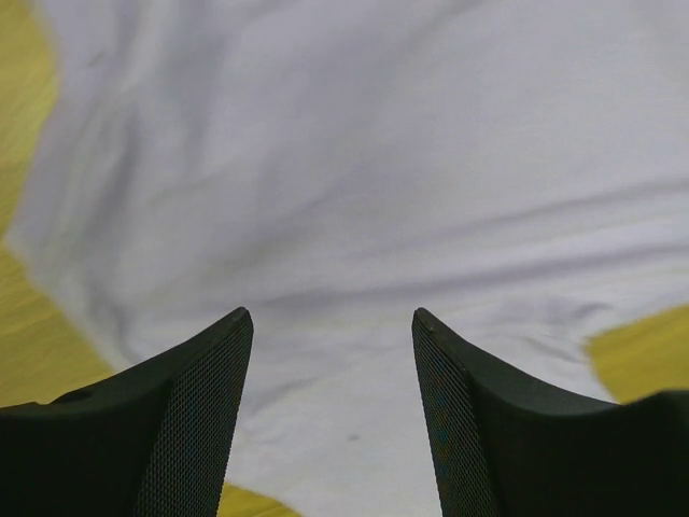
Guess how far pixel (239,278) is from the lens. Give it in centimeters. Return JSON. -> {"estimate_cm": 20.4}
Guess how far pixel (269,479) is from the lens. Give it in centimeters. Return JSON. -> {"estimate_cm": 25.2}
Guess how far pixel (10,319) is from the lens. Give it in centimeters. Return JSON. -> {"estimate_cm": 18.9}
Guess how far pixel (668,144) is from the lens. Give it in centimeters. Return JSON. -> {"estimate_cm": 22.6}
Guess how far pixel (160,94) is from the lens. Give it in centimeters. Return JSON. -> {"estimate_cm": 16.9}
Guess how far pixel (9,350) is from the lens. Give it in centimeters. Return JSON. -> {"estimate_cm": 19.4}
